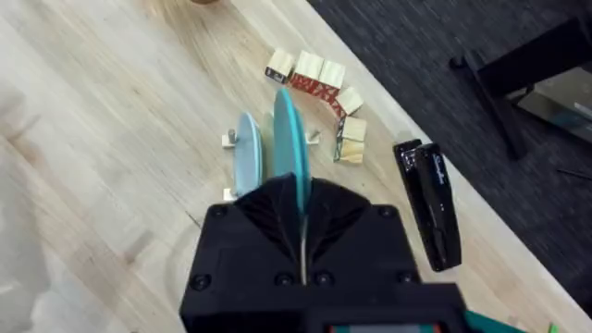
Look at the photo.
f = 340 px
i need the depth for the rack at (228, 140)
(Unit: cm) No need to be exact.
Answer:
Close to 43 cm.
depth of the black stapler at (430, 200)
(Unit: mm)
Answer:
Somewhere near 443 mm.
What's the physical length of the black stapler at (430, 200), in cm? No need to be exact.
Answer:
It comes to about 18 cm.
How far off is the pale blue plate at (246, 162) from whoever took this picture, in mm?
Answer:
Around 375 mm.
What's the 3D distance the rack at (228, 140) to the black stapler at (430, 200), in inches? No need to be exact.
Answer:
That's roughly 11 in.
